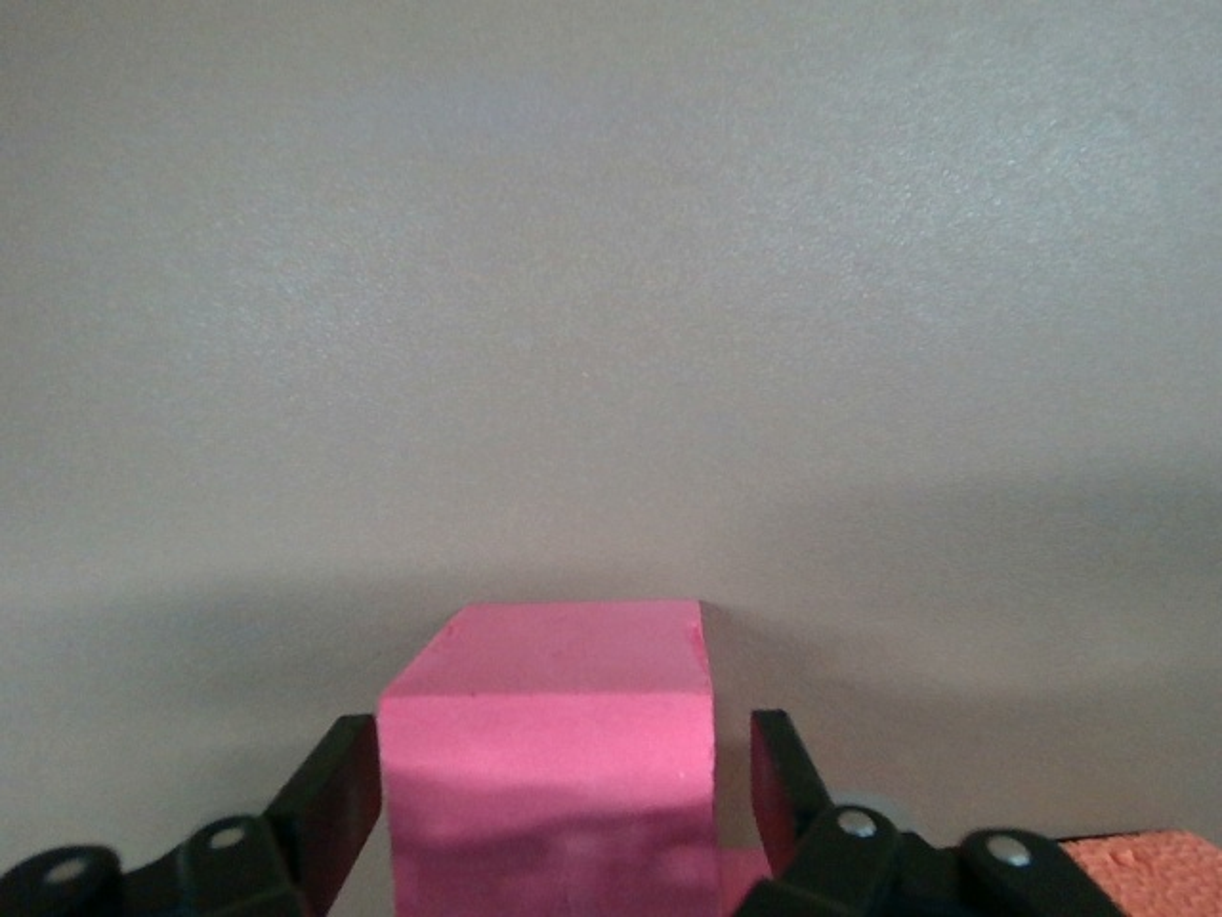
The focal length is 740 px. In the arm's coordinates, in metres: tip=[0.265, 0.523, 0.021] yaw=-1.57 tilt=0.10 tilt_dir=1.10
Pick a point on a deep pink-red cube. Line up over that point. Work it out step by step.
Deep pink-red cube: pixel (550, 738)
Going straight down, the gripper lands at: (566, 730)
Gap right in the picture ≈ 0.002 m
Gap up in the picture ≈ 0.014 m
Picture right, in the arm's axes = (cos(yaw), sin(yaw)) = (cos(-1.57), sin(-1.57)) = (0.001, -1.000)
Picture up, in the arm's axes = (-sin(yaw), cos(yaw)) = (1.000, 0.001)
Move = gap right × picture right + gap up × picture up = 0.002 × (0.001, -1.000) + 0.014 × (1.000, 0.001) = (0.014, -0.002) m
Target = tip + move = (0.265, 0.523) + (0.014, -0.002) = (0.279, 0.521) m
Distance to move = √(0.014² + (-0.002)²) = 0.014 m
Already lined up (within 0.02 m)? 0.014 < 0.02, so yes
